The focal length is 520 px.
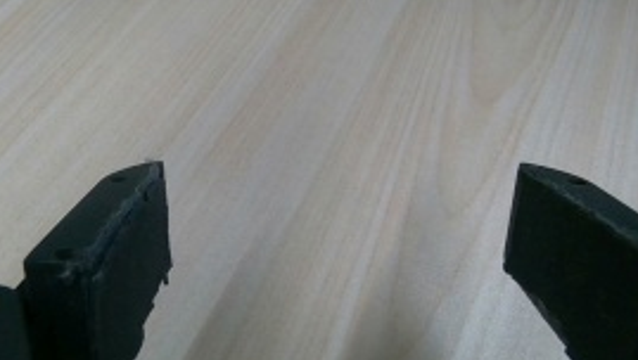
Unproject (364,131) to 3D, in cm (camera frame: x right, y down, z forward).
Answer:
(1.3, -1.5, 15.4)

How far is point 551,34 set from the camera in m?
0.18

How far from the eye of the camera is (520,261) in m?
0.10

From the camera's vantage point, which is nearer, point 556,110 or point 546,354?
point 546,354

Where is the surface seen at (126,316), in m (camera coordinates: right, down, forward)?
(-0.029, 0.021, 0.076)

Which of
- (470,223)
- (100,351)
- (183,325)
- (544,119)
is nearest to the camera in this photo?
(100,351)

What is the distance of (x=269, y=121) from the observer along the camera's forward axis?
0.15m

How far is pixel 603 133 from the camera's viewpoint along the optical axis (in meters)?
0.16

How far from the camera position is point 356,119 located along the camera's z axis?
155mm

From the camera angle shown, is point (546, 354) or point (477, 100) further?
point (477, 100)

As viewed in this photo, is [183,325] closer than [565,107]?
Yes

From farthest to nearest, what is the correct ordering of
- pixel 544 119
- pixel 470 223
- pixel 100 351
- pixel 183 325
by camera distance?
pixel 544 119 > pixel 470 223 > pixel 183 325 > pixel 100 351

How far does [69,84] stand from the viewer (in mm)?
153

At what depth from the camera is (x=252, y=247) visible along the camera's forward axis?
13.1 cm

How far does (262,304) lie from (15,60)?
11.1 cm

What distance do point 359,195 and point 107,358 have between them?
8.5 centimetres

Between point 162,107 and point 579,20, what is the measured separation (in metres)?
0.15

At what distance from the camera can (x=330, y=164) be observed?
0.15 meters

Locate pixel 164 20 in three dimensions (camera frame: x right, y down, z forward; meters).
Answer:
(-0.052, -0.054, 0.170)

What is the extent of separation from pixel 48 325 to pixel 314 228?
0.257 feet

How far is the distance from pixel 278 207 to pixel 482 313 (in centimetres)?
5.7

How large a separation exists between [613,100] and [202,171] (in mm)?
132

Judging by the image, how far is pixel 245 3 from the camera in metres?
0.18
